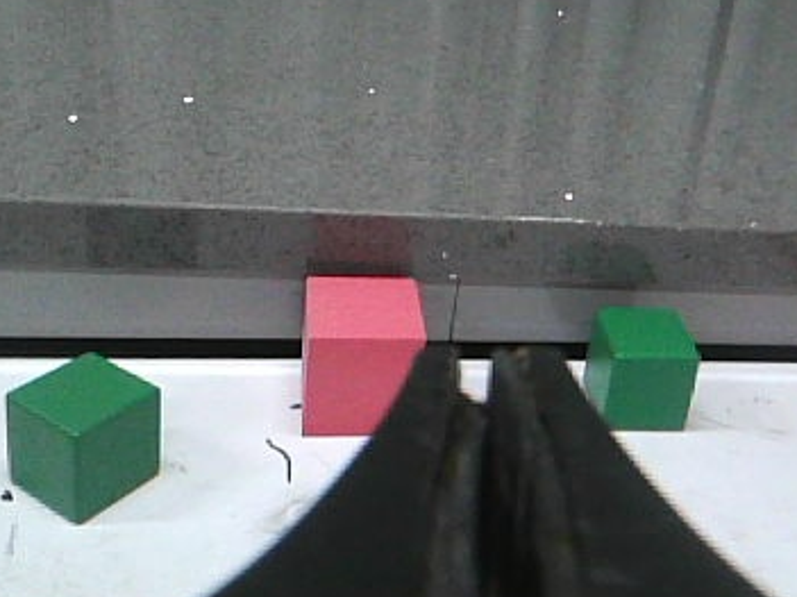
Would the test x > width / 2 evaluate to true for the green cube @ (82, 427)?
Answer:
no
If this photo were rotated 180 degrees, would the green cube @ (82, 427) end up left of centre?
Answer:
no
